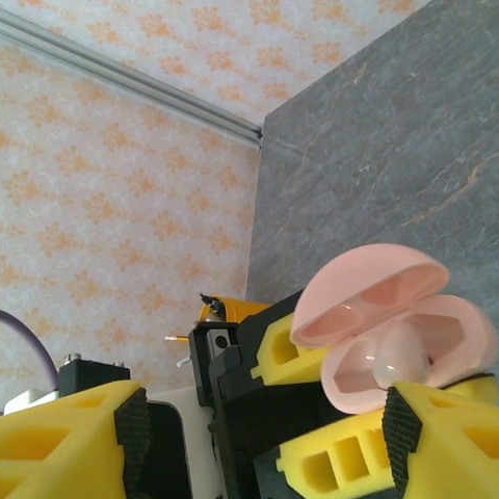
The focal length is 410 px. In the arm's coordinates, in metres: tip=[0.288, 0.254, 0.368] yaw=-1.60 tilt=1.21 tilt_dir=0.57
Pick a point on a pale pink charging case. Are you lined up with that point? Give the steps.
Pale pink charging case: at (371, 306)
Spot straight below the gripper: (367, 403)
Offset right in the picture ≈ 0.008 m
Offset up in the picture ≈ 0.025 m
Picture right, in the arm's axes = (cos(yaw), sin(yaw)) = (cos(-1.60), sin(-1.60)) = (-0.029, -1.000)
Picture up, in the arm's axes = (-sin(yaw), cos(yaw)) = (1.000, -0.029)
Move = offset right × picture right + offset up × picture up = 0.008 × (-0.029, -1.000) + 0.025 × (1.000, -0.029) = (0.025, -0.009) m
Goal = tip + move = (0.288, 0.254) + (0.025, -0.009) = (0.313, 0.245) m
Distance to move = √(0.025² + (-0.009)²) = 0.027 m
Lined up (within 0.02 m)? 0.027 ≥ 0.02, so no
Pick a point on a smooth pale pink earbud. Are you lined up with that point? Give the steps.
Smooth pale pink earbud: at (401, 358)
Spot straight below the gripper: (367, 403)
Offset right in the picture ≈ 0.012 m
Offset up in the picture ≈ 0.010 m
Picture right, in the arm's axes = (cos(yaw), sin(yaw)) = (cos(-1.60), sin(-1.60)) = (-0.029, -1.000)
Picture up, in the arm's axes = (-sin(yaw), cos(yaw)) = (1.000, -0.029)
Move = offset right × picture right + offset up × picture up = 0.012 × (-0.029, -1.000) + 0.010 × (1.000, -0.029) = (0.010, -0.012) m
Goal = tip + move = (0.288, 0.254) + (0.010, -0.012) = (0.298, 0.242) m
Distance to move = √(0.010² + (-0.012)²) = 0.016 m
Lined up (within 0.02 m)? 0.016 < 0.02, so yes
